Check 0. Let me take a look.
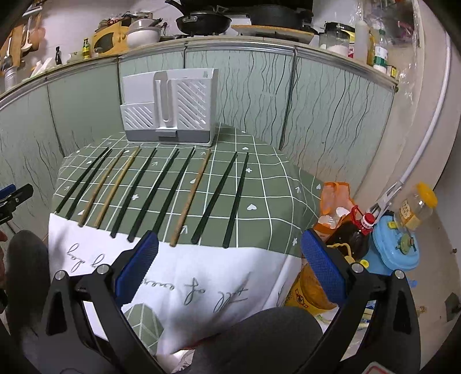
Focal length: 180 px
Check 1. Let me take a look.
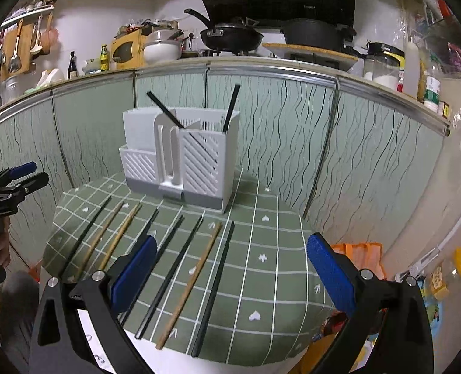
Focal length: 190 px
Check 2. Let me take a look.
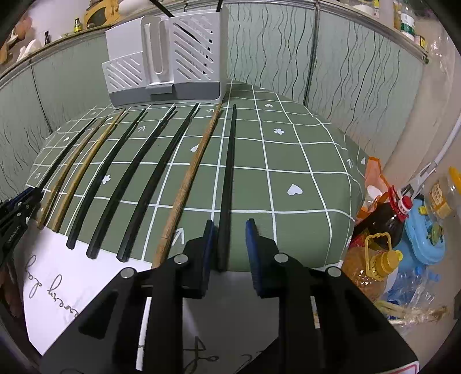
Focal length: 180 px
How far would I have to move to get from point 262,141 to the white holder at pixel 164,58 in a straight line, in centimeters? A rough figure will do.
22
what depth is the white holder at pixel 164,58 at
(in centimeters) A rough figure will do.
23
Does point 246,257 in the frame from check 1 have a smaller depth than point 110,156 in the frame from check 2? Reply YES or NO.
NO
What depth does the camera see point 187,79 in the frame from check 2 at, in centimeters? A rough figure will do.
25
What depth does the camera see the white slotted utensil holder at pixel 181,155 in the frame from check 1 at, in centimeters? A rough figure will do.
31
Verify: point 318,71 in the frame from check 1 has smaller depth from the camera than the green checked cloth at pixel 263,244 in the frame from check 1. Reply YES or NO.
NO
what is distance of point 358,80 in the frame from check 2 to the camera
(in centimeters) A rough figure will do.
38
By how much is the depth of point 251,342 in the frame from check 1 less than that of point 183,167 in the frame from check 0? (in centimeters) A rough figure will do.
17
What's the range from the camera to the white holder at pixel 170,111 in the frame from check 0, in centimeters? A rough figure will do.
36
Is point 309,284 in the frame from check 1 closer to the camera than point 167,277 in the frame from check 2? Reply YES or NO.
NO
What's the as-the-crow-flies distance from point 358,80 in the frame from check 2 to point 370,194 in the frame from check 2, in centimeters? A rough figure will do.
37
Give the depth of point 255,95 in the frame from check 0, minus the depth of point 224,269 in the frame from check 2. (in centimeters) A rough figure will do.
52
